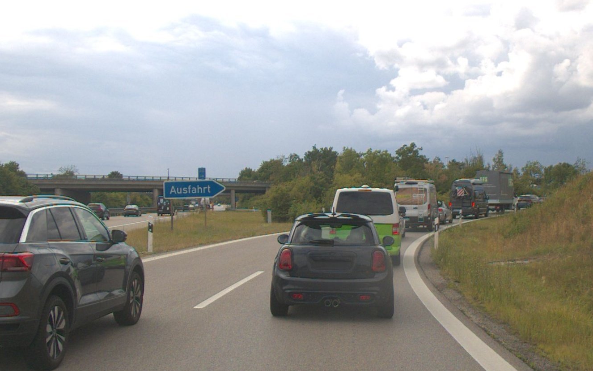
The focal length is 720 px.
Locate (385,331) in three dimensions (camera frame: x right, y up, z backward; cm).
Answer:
(110, -173, -891)

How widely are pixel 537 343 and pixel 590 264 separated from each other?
9092 millimetres

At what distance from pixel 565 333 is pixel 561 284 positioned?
751 centimetres

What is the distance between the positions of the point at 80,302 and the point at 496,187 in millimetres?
58726

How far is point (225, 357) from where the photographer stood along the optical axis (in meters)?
7.35

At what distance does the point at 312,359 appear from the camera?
7306 mm

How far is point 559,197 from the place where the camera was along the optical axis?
32.2 metres

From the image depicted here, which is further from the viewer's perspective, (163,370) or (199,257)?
(199,257)

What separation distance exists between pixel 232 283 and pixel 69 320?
24.2 ft

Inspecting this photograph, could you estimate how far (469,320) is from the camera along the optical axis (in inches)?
385

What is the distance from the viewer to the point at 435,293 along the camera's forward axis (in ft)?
42.1

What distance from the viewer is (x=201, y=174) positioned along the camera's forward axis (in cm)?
4137

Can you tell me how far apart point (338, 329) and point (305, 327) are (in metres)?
0.41

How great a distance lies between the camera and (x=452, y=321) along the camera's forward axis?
32.0 feet

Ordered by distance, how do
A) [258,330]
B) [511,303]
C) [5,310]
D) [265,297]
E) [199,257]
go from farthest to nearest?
[199,257], [265,297], [511,303], [258,330], [5,310]

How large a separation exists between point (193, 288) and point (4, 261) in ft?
25.5

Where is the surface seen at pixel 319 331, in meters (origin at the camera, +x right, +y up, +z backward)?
(0.28, -1.71, -8.85)

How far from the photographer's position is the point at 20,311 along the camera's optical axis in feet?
19.3

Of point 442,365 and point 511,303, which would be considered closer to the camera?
point 442,365

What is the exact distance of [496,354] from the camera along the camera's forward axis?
7556 millimetres

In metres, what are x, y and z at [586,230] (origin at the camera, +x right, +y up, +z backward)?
(8.51, -1.25, -20.87)

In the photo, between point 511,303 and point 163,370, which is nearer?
point 163,370

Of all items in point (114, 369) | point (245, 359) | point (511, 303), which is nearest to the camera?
point (114, 369)
